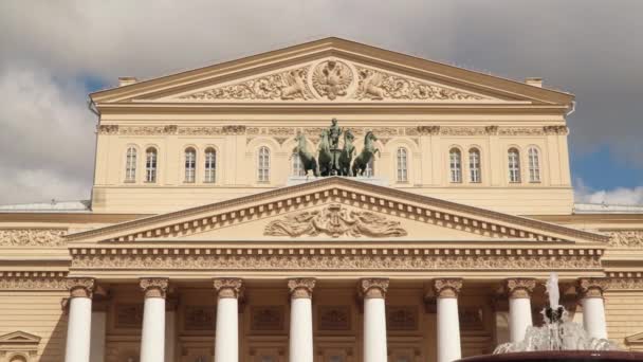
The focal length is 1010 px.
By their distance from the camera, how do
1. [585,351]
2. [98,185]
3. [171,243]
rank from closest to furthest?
[585,351]
[171,243]
[98,185]

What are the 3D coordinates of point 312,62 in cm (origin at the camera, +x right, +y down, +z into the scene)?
(-43, -562, 4816)

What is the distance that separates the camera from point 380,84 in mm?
47938

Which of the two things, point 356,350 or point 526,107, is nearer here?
point 356,350

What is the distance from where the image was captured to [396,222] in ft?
123

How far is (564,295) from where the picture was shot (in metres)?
39.2

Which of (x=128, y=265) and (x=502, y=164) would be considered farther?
(x=502, y=164)

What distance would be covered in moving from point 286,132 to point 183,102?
5089 mm

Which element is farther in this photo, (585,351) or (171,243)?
(171,243)

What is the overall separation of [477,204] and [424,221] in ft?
30.6

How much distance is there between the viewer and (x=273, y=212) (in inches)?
1476

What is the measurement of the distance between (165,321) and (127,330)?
1.93 meters

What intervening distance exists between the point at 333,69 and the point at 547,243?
1553 cm

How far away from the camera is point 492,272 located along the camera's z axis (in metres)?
37.0

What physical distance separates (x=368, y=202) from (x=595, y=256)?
8.57 m

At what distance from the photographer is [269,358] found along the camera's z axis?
1588 inches

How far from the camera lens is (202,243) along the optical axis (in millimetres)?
36875

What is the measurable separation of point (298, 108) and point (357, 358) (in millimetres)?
12899

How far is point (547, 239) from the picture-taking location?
122 feet

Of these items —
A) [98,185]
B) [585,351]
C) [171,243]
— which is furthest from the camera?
[98,185]

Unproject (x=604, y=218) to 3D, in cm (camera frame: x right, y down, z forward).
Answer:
(1249, 166, 4456)

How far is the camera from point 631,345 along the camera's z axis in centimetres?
4134

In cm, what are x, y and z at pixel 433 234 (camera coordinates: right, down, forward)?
(413, 198, 3734)
